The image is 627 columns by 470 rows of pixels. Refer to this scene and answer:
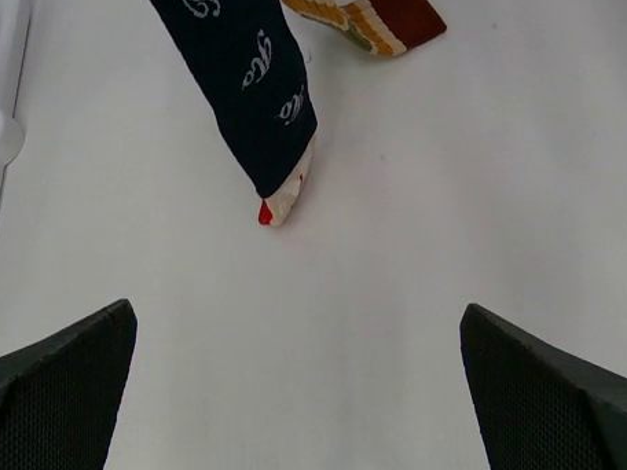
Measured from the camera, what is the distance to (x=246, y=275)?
15.39 inches

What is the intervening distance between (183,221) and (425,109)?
0.206 meters

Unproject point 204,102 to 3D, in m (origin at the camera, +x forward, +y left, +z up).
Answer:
(0.465, 0.094, 0.114)

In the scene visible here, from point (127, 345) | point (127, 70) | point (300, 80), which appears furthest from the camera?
point (127, 70)

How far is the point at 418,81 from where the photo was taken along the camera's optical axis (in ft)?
1.399

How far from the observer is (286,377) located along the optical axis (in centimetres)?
35.5

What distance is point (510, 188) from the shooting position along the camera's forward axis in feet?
1.230

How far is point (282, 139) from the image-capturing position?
1.089 ft

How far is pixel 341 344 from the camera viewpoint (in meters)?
0.356

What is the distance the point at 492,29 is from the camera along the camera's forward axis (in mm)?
431

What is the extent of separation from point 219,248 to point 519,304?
21.4cm

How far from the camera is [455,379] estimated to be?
1.089 ft

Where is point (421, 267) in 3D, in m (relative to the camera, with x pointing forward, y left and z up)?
(0.366, -0.073, -0.022)

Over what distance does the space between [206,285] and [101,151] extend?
0.559 feet

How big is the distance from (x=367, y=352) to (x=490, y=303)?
8.5 centimetres

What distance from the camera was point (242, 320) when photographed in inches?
14.87

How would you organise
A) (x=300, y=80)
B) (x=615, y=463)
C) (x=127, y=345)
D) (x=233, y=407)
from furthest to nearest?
(x=233, y=407), (x=300, y=80), (x=127, y=345), (x=615, y=463)

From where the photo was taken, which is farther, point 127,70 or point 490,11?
point 127,70

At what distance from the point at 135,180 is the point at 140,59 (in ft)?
0.430

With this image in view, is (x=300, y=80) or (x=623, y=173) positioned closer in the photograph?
(x=300, y=80)

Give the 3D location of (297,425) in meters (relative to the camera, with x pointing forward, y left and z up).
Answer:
(0.341, 0.010, -0.122)

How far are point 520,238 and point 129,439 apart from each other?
297mm

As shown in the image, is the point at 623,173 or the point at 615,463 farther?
the point at 623,173
